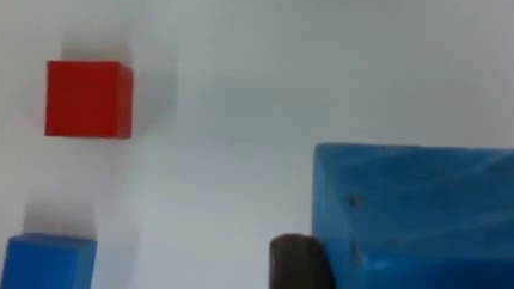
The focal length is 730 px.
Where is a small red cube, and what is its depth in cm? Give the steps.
Position in the image: (90, 98)
Edges: (47, 99), (132, 99)
Size in the image = 132 − 47 = 85 px
Actual size ≈ 3.6 cm
Depth = focal length × actual size / size in the image = 730 × 3.6 / 85 = 30.9 cm
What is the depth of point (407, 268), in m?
0.097
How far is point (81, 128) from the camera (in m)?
0.294
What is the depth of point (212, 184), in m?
0.313
